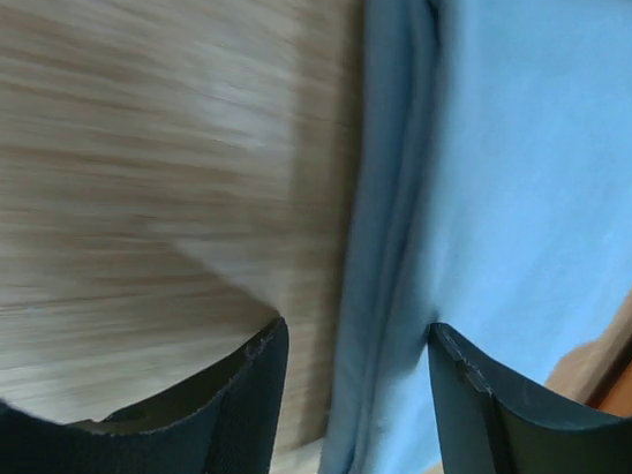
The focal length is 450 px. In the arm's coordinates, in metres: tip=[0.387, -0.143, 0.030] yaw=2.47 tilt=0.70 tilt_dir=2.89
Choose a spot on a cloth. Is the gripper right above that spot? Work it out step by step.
Cloth: at (542, 125)
Going straight down, the gripper lands at: (344, 312)
Gap right in the image ≈ 0.073 m
Gap up in the image ≈ 0.054 m
Image right, in the arm's axes = (cos(yaw), sin(yaw)) = (cos(2.47), sin(2.47)) = (-0.783, 0.622)
Image up, in the arm's axes = (-sin(yaw), cos(yaw)) = (-0.622, -0.783)
Move = gap right × image right + gap up × image up = 0.073 × (-0.783, 0.622) + 0.054 × (-0.622, -0.783) = (-0.091, 0.003) m
New position = tip + move = (0.387, -0.143) + (-0.091, 0.003) = (0.296, -0.140) m
Distance to move = √((-0.091)² + 0.003²) = 0.091 m
Lined up (within 0.02 m)? 0.091 ≥ 0.02, so no
